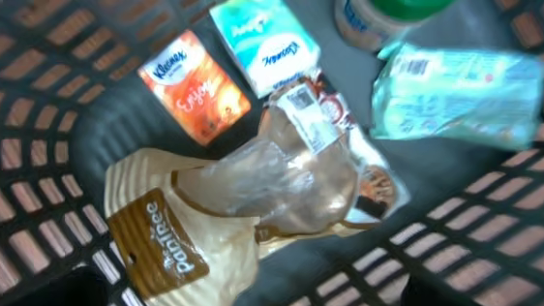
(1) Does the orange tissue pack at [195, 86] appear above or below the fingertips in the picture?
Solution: above
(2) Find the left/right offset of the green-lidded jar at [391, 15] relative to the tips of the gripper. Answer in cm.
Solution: right: 8.8
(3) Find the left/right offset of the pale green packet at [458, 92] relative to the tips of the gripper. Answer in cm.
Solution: right: 16.0
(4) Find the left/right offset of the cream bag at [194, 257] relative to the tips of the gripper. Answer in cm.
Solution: left: 3.9
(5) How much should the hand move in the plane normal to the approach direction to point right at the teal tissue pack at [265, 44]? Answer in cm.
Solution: right: 1.0, up: 5.7
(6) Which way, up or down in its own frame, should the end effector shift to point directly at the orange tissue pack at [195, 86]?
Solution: up
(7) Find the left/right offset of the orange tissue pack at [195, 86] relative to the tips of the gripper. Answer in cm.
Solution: left: 4.3
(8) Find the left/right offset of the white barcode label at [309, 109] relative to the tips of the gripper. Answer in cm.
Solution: right: 4.2
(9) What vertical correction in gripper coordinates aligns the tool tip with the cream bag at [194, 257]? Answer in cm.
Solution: down: 7.1
